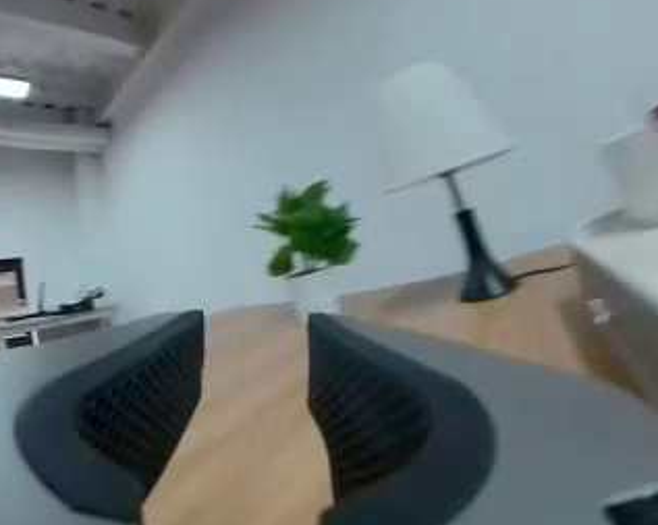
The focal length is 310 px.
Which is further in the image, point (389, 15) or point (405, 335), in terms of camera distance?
point (389, 15)

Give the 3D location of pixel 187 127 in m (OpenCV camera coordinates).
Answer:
(-0.888, -0.833, 1.719)

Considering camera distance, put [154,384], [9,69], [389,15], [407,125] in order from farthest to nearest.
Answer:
[9,69] → [389,15] → [407,125] → [154,384]

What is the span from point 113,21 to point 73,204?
2008 mm

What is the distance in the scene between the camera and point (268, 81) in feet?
4.38

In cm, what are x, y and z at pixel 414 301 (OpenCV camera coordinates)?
(15.8, 7.6, 61.8)

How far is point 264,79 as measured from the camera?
1343 millimetres

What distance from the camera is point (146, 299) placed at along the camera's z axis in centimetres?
238.4

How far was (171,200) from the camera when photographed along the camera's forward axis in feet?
6.41

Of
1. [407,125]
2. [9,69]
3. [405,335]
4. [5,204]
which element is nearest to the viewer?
[405,335]

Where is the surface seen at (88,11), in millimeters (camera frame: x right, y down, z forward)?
(-1690, -1722, 1303)

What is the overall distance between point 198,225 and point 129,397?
1.94 metres

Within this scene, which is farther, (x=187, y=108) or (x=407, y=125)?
(x=187, y=108)

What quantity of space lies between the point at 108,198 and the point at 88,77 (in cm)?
125.4

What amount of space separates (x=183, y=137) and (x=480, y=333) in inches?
77.46

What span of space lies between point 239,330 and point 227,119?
1.30 m

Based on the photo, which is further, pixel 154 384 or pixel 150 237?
pixel 150 237

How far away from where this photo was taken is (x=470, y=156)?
39.4 centimetres

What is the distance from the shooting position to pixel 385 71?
1.07 m

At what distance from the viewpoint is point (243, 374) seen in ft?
1.44

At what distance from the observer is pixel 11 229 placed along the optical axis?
2083 mm

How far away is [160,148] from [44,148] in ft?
5.02

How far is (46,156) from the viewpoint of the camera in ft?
7.50
